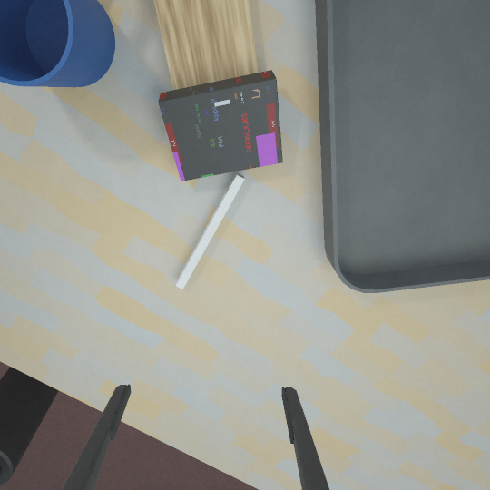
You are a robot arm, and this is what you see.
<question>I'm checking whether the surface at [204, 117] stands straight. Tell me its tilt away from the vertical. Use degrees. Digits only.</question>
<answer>73</answer>
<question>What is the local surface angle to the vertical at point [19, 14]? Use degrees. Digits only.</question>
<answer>0</answer>
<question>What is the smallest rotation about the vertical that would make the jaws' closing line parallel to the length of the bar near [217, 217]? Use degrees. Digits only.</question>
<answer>62</answer>
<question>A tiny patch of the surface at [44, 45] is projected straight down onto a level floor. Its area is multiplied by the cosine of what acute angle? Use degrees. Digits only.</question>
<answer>0</answer>
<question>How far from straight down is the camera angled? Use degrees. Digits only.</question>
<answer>23</answer>
